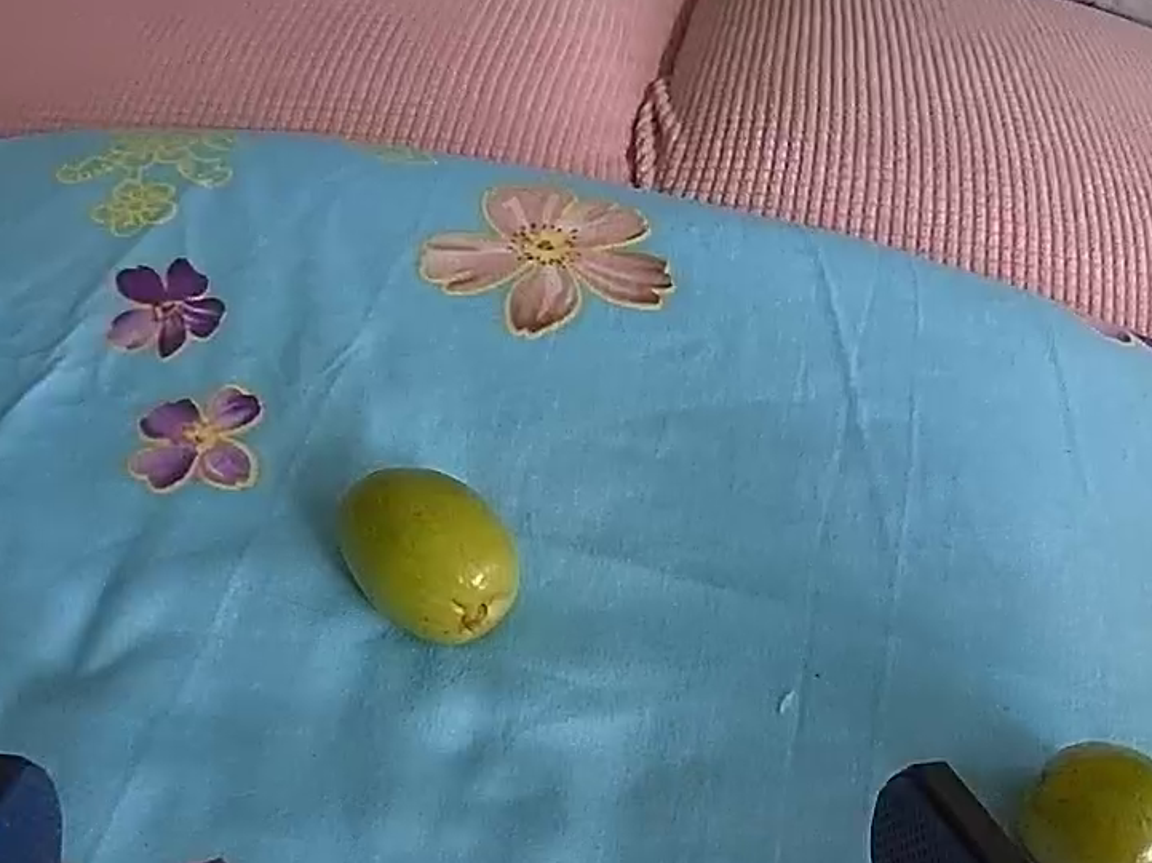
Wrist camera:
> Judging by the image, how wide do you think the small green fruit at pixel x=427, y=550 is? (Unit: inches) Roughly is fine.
Approx. 2 in.
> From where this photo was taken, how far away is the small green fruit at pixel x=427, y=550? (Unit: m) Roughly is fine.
Approx. 0.24 m.
